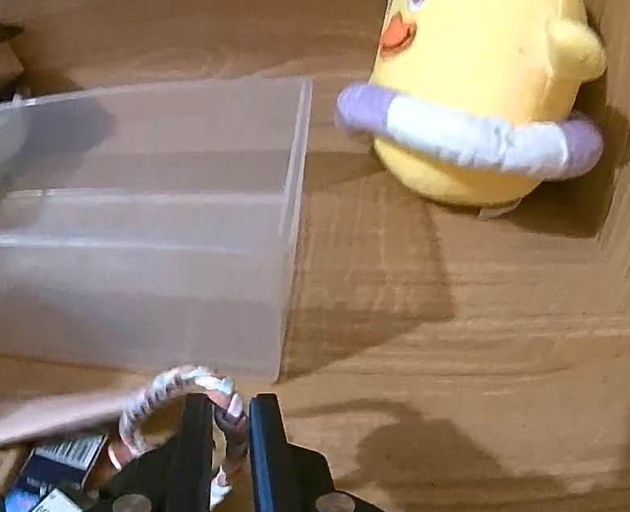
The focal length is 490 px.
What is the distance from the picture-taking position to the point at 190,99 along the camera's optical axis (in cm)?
28.2

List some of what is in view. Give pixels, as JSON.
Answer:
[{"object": "braided cord", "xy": [225, 422]}]

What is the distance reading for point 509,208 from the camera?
0.944 ft

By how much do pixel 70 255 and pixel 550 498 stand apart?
19.8 cm

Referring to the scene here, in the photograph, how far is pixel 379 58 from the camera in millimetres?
280

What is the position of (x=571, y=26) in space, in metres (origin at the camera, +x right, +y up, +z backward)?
(0.112, 0.096, -0.172)

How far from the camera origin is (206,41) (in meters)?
0.367

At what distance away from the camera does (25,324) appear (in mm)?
188

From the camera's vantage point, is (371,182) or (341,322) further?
(371,182)

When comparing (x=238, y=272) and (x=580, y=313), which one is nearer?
(x=238, y=272)

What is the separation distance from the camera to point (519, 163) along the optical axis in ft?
0.699

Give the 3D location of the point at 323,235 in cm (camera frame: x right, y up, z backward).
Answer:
(0.5, 1.2, -28.4)

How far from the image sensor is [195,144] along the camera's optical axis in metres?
0.300

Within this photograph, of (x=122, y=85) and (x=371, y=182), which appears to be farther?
(x=122, y=85)

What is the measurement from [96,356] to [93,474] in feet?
0.195

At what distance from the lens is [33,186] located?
320 mm

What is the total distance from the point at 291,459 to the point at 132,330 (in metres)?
0.116

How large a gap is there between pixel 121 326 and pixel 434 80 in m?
0.188
